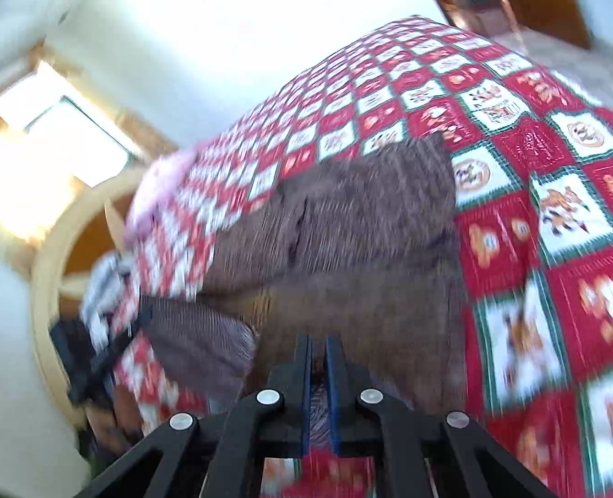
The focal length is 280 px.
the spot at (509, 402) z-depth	0.139 meters
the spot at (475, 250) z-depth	0.227 meters
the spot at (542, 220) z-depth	0.189 meters
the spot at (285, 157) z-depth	0.633 meters
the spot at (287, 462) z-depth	0.213 meters
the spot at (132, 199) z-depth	1.656 meters
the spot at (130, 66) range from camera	1.770 meters
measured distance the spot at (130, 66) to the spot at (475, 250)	2.874 meters
